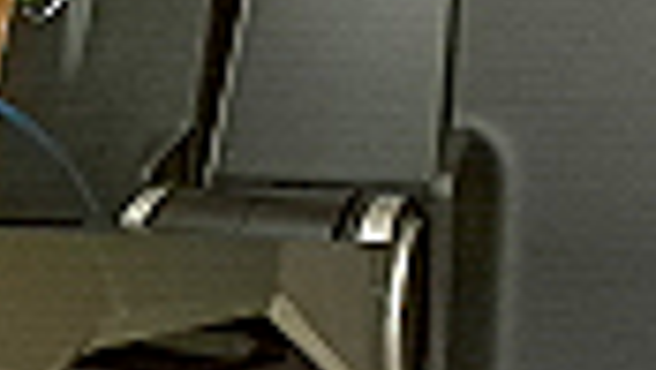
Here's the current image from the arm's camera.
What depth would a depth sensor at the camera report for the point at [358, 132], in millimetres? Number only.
487
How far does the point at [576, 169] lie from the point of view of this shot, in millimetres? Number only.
412
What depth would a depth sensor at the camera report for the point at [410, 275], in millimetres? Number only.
361
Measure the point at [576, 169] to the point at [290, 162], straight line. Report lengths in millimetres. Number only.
190
